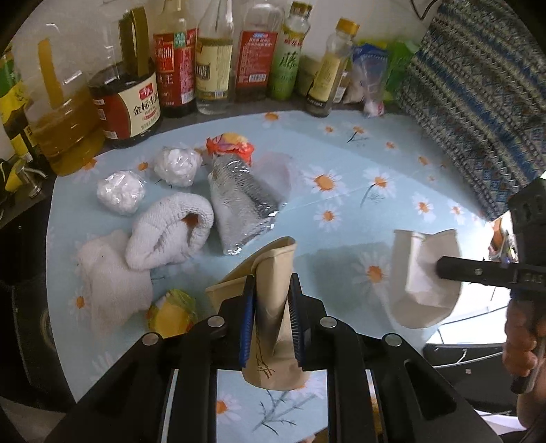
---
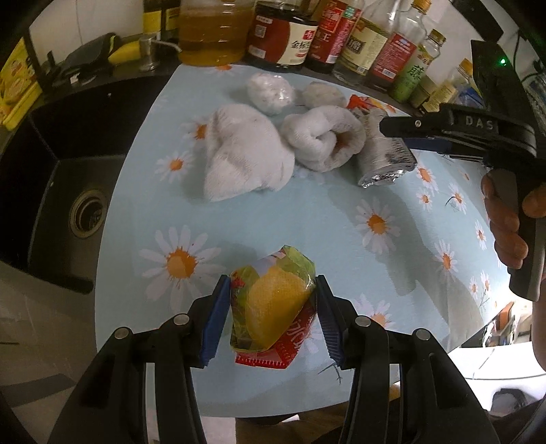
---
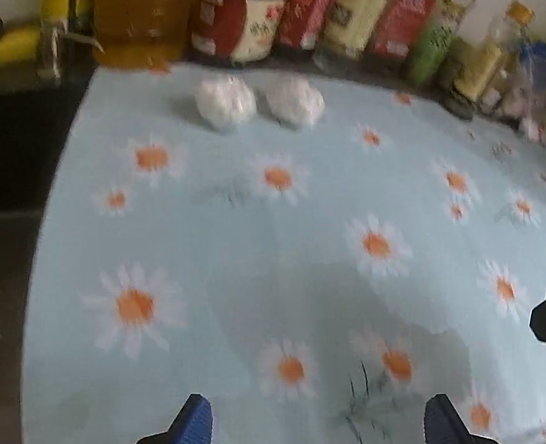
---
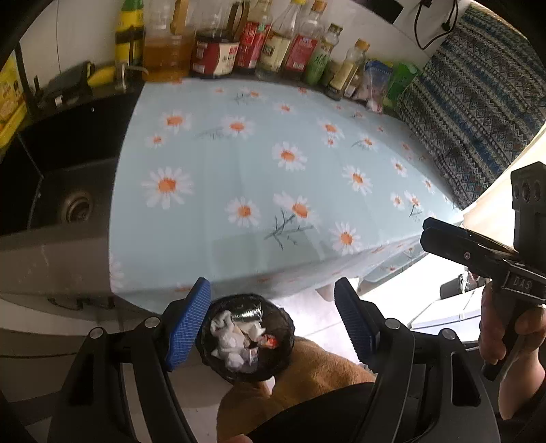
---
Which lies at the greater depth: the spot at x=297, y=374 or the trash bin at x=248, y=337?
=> The trash bin at x=248, y=337
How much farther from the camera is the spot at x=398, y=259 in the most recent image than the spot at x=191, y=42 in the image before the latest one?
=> 26.2 cm
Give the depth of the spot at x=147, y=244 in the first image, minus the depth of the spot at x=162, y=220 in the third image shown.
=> -12.6 cm
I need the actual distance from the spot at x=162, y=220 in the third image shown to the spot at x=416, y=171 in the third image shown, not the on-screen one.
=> 25.5 cm
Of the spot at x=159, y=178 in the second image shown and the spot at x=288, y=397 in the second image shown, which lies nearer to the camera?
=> The spot at x=288, y=397 in the second image shown
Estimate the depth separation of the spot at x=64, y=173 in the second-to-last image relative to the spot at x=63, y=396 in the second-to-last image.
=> 10.1 cm
